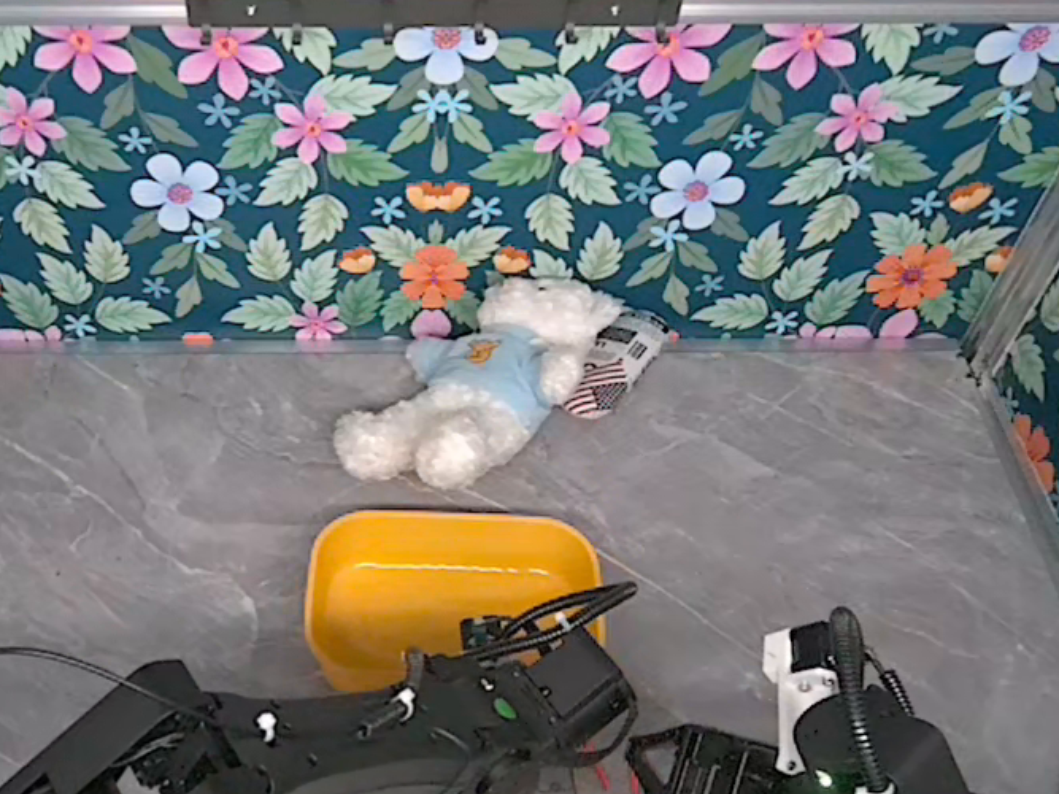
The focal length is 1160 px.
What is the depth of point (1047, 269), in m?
1.16
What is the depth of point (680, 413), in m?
1.18
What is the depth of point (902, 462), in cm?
113.3
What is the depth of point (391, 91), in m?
1.04
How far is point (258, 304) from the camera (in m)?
1.22
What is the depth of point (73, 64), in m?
1.01
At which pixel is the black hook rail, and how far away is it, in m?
(289, 7), 0.937 m
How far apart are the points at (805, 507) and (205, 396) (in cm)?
59.9
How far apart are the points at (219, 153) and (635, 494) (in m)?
0.51
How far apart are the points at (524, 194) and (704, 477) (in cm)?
32.5
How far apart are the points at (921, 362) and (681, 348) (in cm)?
24.9
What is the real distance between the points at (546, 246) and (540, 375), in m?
0.18
